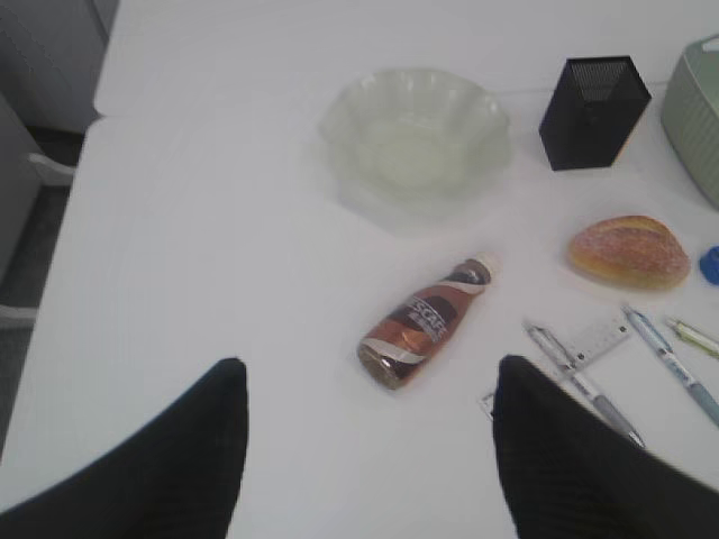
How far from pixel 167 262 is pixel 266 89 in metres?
0.28

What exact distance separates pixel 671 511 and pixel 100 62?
4.926 ft

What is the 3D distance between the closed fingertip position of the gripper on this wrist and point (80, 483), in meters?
0.06

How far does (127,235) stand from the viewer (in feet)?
2.00

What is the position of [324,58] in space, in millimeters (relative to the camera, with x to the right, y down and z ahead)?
(-51, -267, 770)

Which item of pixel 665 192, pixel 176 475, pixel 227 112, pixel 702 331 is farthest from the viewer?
pixel 227 112

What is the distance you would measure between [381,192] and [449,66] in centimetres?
24.9

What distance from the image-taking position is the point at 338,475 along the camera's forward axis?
1.567 ft

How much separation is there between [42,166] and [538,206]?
1.32 m

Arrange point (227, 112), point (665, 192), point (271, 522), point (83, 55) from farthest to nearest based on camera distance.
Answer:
point (83, 55) > point (227, 112) > point (665, 192) > point (271, 522)

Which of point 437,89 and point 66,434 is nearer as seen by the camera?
point 66,434

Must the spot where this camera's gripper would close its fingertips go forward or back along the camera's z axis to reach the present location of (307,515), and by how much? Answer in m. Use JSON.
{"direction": "forward", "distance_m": 0.341}

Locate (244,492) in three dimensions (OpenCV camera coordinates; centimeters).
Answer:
(-9.9, 20.4, 47.1)

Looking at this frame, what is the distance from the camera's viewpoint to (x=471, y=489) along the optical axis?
0.47 metres

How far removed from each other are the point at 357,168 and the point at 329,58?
22.1cm

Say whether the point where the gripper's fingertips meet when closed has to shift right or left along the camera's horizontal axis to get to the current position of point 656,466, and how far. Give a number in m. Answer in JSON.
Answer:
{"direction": "right", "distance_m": 0.039}

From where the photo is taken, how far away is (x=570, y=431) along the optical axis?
87 mm

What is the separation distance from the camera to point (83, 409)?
0.51m

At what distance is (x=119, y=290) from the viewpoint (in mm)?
572

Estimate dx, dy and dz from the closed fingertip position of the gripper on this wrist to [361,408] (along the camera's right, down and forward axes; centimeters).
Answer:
(-0.2, 11.2, 38.7)

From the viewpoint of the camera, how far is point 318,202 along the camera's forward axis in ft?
2.08

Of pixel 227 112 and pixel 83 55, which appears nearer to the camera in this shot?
pixel 227 112

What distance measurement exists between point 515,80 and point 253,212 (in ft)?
1.30

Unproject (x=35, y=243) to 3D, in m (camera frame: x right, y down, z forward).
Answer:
(-0.846, -0.022, 1.450)

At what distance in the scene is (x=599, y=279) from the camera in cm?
58.0

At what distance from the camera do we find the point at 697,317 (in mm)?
557

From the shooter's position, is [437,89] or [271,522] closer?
[271,522]
